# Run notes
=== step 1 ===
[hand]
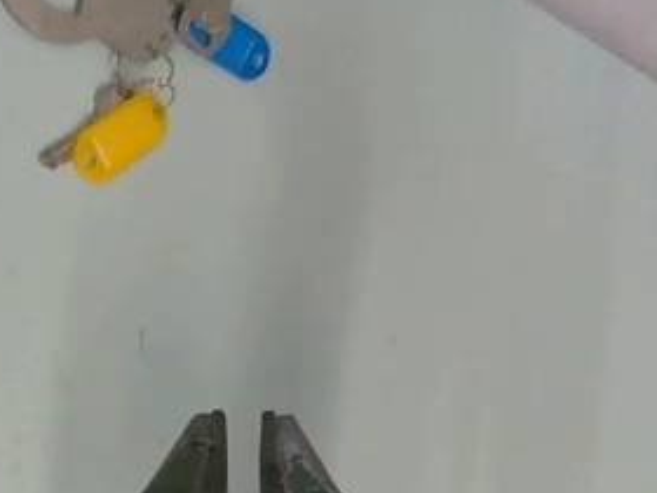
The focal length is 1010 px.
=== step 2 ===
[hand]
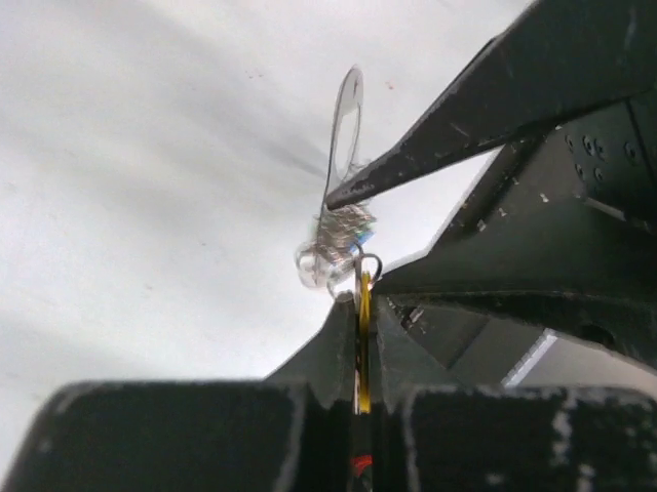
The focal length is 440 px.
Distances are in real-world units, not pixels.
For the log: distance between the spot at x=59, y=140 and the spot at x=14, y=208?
Close to 76 mm.
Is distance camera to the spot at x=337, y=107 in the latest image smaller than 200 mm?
no
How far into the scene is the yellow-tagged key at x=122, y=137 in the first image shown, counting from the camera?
Approximately 392 mm.
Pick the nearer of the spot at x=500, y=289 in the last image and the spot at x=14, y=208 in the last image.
Going with the spot at x=500, y=289 in the last image.
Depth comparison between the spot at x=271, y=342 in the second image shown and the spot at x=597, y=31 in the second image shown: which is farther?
Farther: the spot at x=271, y=342 in the second image shown
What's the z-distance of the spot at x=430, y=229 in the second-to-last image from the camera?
It's roughly 536 mm from the lens.
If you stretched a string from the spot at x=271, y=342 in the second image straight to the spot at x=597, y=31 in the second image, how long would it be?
It's about 398 mm.
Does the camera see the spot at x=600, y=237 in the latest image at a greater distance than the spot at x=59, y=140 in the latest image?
no
